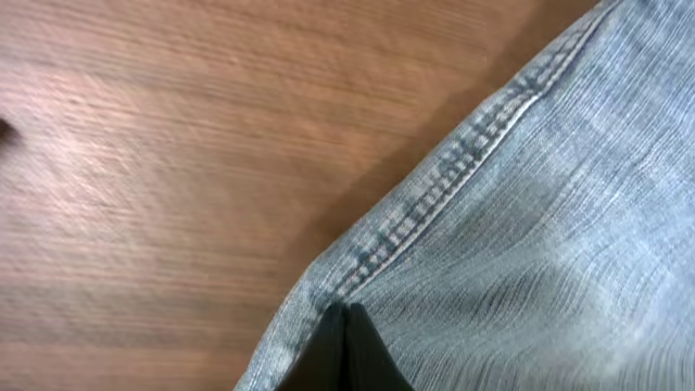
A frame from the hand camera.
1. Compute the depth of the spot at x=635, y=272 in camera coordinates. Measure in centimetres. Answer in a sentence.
From the lens, the spot at x=635, y=272 is about 12.8 cm away.
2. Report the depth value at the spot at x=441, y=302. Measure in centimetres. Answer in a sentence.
Along the camera's viewing axis, the spot at x=441, y=302 is 10.9 cm out.
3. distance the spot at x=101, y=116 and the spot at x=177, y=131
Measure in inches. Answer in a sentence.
The vector from the spot at x=101, y=116 to the spot at x=177, y=131 has a length of 0.8 in.
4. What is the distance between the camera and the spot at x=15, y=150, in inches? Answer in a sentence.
The distance between the lens and the spot at x=15, y=150 is 3.4 in.
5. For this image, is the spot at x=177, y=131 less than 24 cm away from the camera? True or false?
true
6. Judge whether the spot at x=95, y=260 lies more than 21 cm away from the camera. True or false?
false
